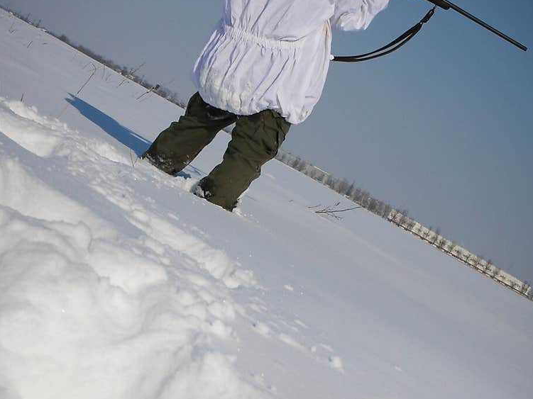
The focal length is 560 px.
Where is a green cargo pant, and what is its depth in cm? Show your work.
Position in the image: (236, 156)
Endpoints: (142, 156), (279, 146)
Apparent span = √((279 - 142)² + (156 - 146)²) = 137 px
Real span ≈ 54.0 cm
Depth = focal length · real span / apparent span = 560 · 54.0 / 137 = 220.7 cm
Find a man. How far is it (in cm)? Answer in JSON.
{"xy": [276, 35], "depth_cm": 209.7}
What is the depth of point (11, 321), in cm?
96.2
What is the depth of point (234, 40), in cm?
217.7
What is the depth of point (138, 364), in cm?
101.5
